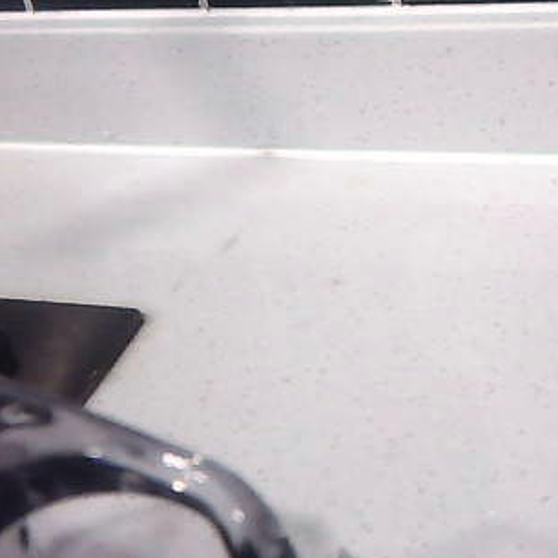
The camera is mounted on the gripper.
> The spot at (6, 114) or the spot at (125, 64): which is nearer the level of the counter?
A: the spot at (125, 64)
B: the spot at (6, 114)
B
